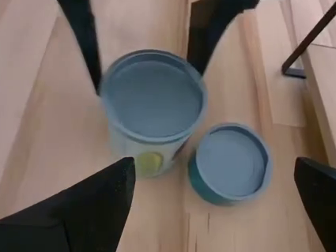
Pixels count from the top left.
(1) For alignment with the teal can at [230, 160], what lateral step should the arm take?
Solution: Right 1.8 centimeters
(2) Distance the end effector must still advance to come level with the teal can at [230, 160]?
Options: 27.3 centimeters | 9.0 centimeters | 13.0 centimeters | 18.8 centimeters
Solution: 9.0 centimeters
